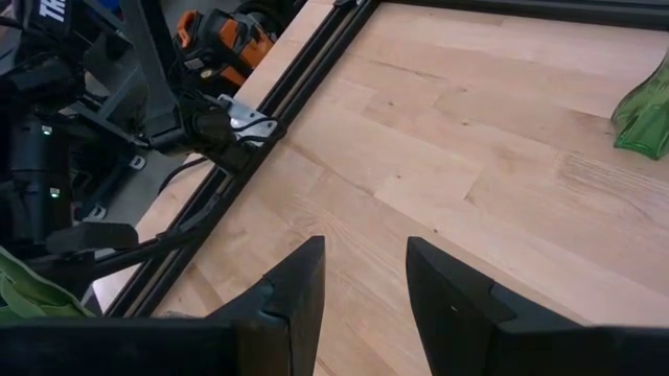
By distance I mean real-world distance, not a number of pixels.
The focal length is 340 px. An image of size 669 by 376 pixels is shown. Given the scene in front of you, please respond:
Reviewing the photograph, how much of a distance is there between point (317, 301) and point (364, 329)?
30.8cm

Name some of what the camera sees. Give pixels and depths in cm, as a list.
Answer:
- black frame rail [304,92]: 55.7 cm

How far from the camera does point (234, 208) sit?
21.23 inches

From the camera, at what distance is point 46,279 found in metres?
0.266

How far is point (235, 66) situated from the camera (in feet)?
5.312

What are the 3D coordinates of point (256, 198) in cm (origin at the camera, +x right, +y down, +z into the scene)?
(-12.4, 1.5, 52.3)

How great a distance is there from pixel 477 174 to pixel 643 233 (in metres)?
0.149

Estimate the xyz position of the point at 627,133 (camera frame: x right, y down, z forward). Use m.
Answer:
(0.267, -0.052, 0.306)

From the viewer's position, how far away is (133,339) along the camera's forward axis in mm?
34

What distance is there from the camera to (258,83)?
2.112 ft

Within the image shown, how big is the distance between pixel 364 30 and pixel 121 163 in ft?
7.737

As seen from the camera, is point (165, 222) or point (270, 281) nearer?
point (270, 281)

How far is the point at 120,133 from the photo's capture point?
91.09 inches

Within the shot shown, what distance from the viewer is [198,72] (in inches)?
64.15

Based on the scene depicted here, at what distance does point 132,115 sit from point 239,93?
8.012 ft

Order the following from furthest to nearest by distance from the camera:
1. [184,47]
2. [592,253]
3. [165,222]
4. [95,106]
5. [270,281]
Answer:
[95,106] > [184,47] > [165,222] > [592,253] > [270,281]

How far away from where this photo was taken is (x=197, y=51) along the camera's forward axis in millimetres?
1558

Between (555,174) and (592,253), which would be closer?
(592,253)
